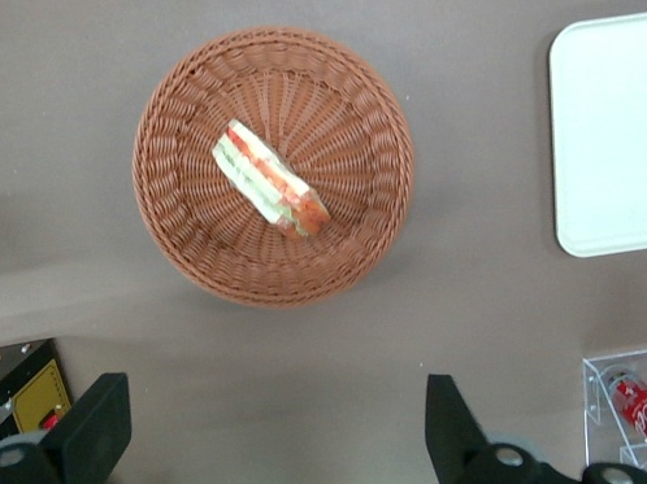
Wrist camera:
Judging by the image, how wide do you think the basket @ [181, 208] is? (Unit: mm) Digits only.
292
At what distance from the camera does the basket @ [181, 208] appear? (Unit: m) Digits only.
0.569
